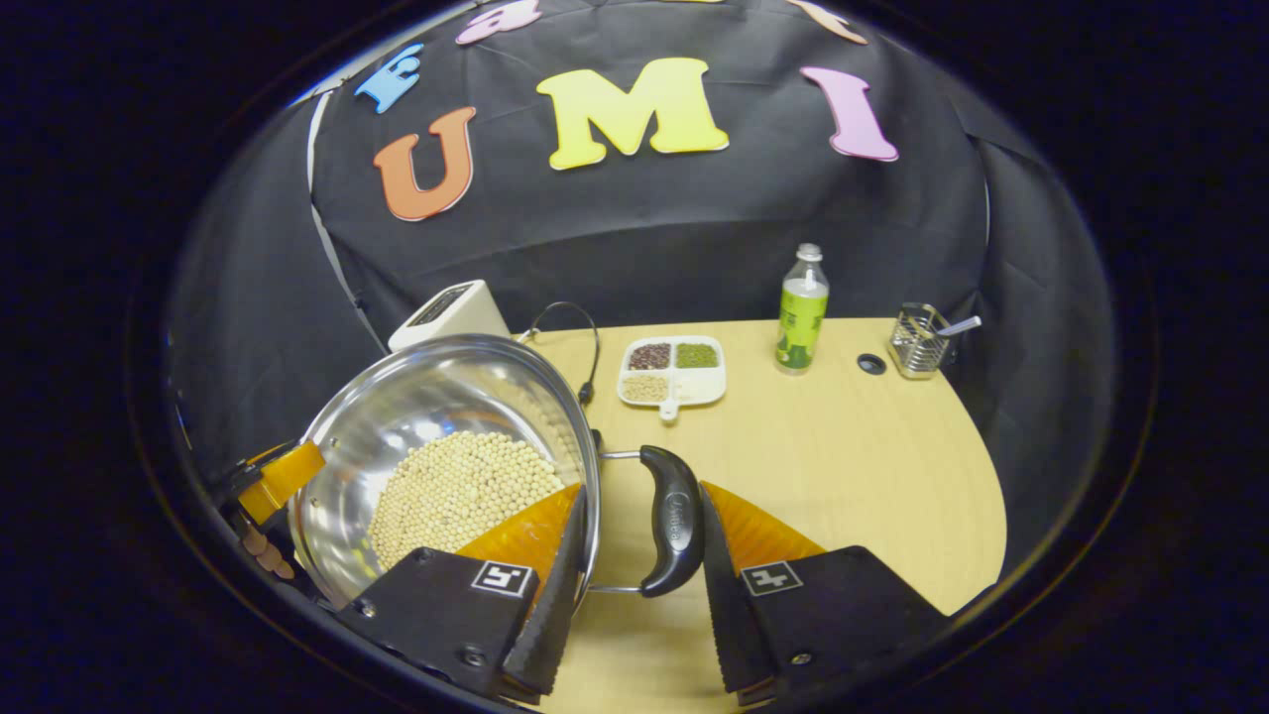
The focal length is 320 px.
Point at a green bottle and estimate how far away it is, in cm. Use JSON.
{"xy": [804, 296], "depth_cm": 36.8}
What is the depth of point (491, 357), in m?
0.203
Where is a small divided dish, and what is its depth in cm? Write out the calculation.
Location: (694, 383)
Endpoints: (617, 381), (725, 377)
Apparent size = √((725 - 617)² + (381 - 377)²) = 108 px
Physical size ≈ 16.2 cm
Distance = focal length × physical size / apparent size = 320 × 16.2 / 108 = 48.0 cm
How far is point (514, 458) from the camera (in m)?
0.198
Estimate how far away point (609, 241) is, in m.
0.618
